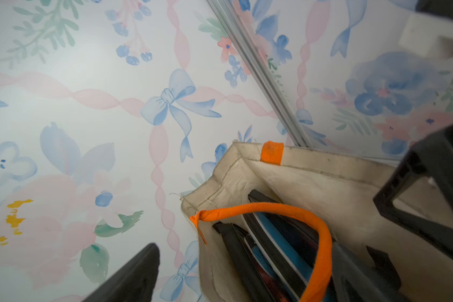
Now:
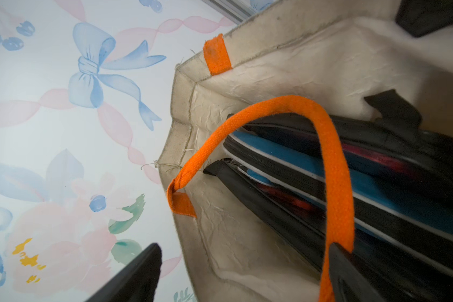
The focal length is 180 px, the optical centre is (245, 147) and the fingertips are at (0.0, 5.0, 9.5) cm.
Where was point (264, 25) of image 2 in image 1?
[317, 156]
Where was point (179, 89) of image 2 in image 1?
[228, 156]
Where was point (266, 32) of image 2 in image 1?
[316, 160]
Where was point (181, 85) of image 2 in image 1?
[231, 154]
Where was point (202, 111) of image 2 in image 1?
[234, 177]
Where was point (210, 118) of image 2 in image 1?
[237, 184]
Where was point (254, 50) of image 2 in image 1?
[302, 164]
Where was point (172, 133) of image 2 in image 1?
[205, 184]
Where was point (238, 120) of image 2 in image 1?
[266, 207]
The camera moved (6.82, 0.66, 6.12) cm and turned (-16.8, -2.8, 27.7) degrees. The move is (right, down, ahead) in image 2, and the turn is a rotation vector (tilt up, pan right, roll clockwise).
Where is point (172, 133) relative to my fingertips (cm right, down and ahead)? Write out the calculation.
Match in image 1: (205, 184)
Lens distortion: small
Without the rotation = (205, 184) rotated by (16.8, 2.8, -27.7) degrees = (224, 144)
Parallax in x = 224 - 172 = 52 px
Pixels from centre = 224 - 245 = -21 px
Depth = (focal length * move right - pixels from centre * move ahead) / parallax = (180 * 6.82 - (-21) * 6.12) / 52 = (1227.6 - (-128.52)) / 52 = 1356.12 / 52 = 26.1 cm
Right of the camera = (x - centre x) * depth / focal length = (172 - 245) * 26.1 / 180 = -10.6 cm
Down from the camera = (y - centre y) * depth / focal length = (133 - 147) * 26.1 / 180 = -2.0 cm
Offset = (right, down, depth) - fingertips = (-10.6, -2.0, 26.1) - (0.0, 5.0, 9.5) = (-10.6, -7.0, 16.6) cm
Would closing now pinch that exact spot? no
